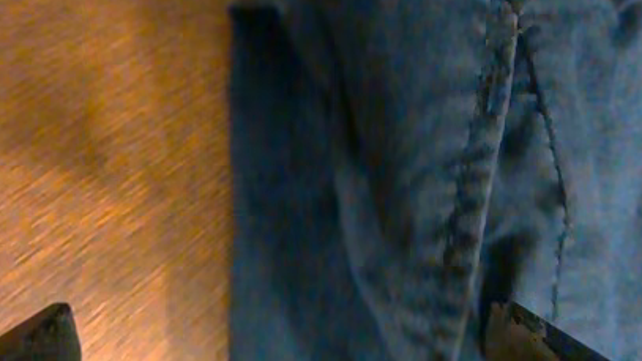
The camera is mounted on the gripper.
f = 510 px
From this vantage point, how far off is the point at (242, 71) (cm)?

12.3 cm.

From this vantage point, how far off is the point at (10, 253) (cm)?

11.5 cm.

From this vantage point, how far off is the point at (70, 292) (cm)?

12.0 cm.

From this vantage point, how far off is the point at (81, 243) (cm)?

11.9 cm.

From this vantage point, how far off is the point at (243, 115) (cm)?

12.5 cm.

